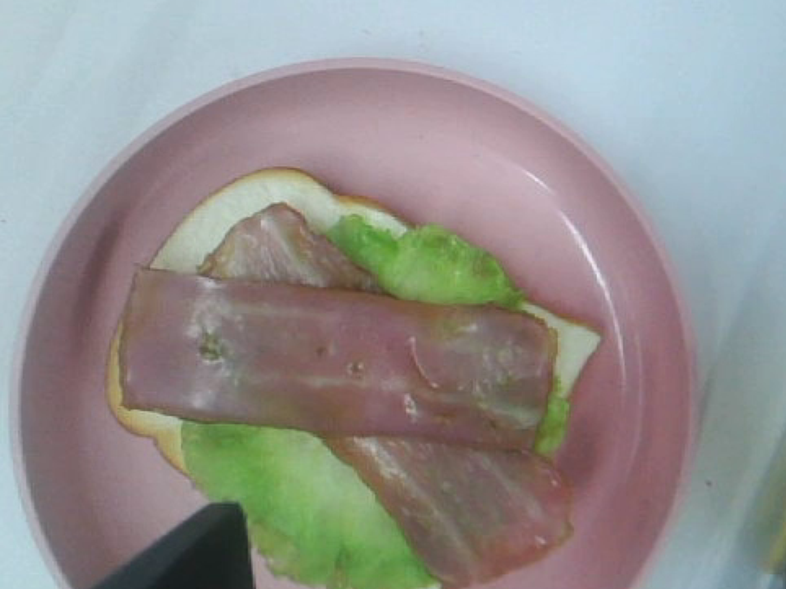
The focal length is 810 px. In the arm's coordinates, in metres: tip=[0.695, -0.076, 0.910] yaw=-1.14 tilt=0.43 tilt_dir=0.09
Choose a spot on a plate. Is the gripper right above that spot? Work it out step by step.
Plate: pixel (437, 144)
Spot straight below the gripper: (435, 456)
Gap right in the image: about 0.002 m
Gap up in the image: about 0.100 m
Image right, in the arm's axes = (cos(yaw), sin(yaw)) = (cos(-1.14), sin(-1.14)) = (0.418, -0.909)
Image up, in the arm's axes = (-sin(yaw), cos(yaw)) = (0.909, 0.418)
Move = gap right * image right + gap up * image up = 0.002 * (0.418, -0.909) + 0.100 * (0.909, 0.418) = (0.092, 0.040) m
Target = tip + move = (0.695, -0.076) + (0.092, 0.040) = (0.787, -0.036) m
Distance to move = sqrt(0.092^2 + 0.040^2) = 0.100 m
Lined up (within 0.02 m)? 0.100 >= 0.02, so no
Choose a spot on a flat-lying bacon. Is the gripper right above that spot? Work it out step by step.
Flat-lying bacon: pixel (286, 356)
Spot straight below the gripper: (435, 456)
Gap right in the image: about -0.044 m
Gap up in the image: about 0.030 m
Image right, in the arm's axes = (cos(yaw), sin(yaw)) = (cos(-1.14), sin(-1.14)) = (0.418, -0.909)
Image up, in the arm's axes = (-sin(yaw), cos(yaw)) = (0.909, 0.418)
Move = gap right * image right + gap up * image up = -0.044 * (0.418, -0.909) + 0.030 * (0.909, 0.418) = (0.009, 0.053) m
Target = tip + move = (0.695, -0.076) + (0.009, 0.053) = (0.704, -0.023) m
Distance to move = sqrt(0.009^2 + 0.053^2) = 0.054 m
Lined up (within 0.02 m)? 0.054 >= 0.02, so no
